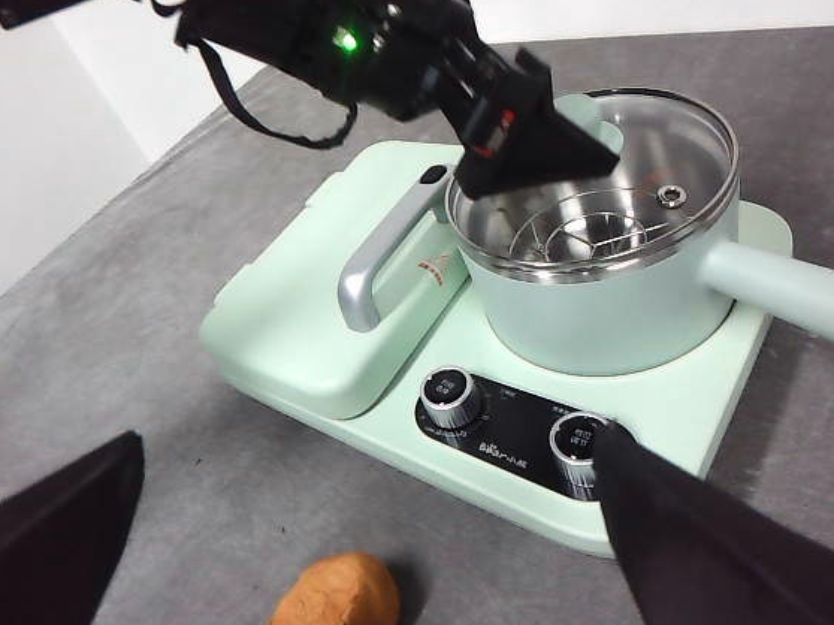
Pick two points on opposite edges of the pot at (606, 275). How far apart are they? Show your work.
Physical size ≈ 16.6 cm
Edge pixels: (608, 91), (655, 365)
Size in the image = √((655 − 608)² + (365 − 91)²) = 278 px
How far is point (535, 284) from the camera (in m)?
0.35
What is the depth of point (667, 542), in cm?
9.6
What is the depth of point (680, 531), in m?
0.09
